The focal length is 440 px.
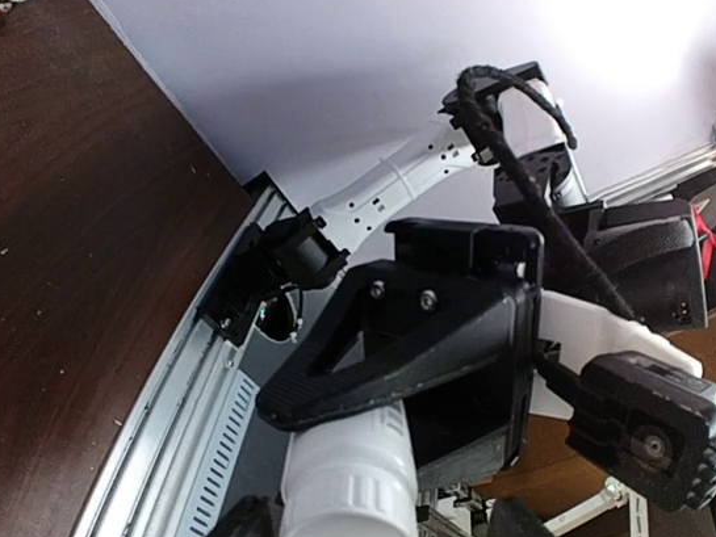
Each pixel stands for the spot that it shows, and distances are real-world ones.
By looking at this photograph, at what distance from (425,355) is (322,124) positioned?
595mm

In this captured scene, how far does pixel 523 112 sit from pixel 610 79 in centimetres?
31.8

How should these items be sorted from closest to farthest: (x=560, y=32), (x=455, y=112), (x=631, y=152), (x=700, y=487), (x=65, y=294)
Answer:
(x=700, y=487)
(x=65, y=294)
(x=455, y=112)
(x=560, y=32)
(x=631, y=152)

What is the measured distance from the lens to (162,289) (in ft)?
1.48

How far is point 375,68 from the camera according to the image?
59.5cm

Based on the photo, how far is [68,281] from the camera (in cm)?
35.5

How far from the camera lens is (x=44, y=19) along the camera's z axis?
1.360 ft

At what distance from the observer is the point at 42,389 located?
293 mm

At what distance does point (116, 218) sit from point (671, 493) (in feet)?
1.66

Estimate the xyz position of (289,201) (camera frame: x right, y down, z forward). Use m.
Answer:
(-0.116, -0.113, 0.738)

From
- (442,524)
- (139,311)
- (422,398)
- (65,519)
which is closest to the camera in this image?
(422,398)

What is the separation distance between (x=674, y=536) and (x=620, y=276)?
363.3 cm

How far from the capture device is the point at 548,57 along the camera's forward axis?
0.55 metres

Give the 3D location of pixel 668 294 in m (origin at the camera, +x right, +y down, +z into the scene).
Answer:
(0.140, 0.010, 0.167)

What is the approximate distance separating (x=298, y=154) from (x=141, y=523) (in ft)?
1.83

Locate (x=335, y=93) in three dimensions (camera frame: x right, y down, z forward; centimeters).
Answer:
(-3.5, -25.9, 62.4)

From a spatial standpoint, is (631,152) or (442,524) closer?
(631,152)

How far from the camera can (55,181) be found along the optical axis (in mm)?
378

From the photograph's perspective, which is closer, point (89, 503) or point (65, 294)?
point (89, 503)

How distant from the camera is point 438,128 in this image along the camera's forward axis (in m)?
0.48

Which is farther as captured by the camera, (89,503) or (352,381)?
(89,503)

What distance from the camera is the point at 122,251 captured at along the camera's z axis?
1.398 ft
